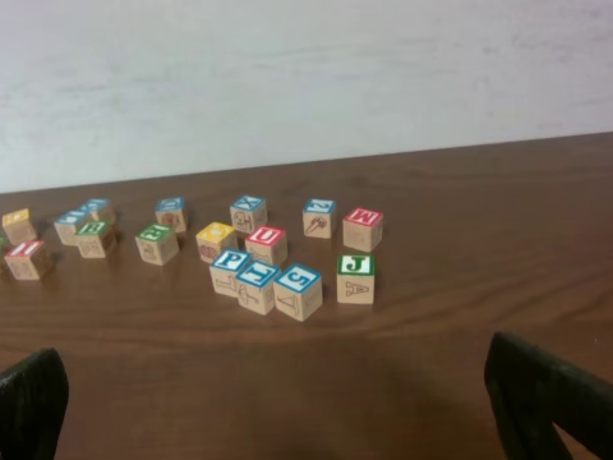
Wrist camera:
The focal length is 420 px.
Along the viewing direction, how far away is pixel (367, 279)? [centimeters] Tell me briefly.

34 cm, roughly.

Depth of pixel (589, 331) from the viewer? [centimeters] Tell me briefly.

32 cm or so.

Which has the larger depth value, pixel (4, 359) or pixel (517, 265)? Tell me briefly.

Looks like pixel (517, 265).

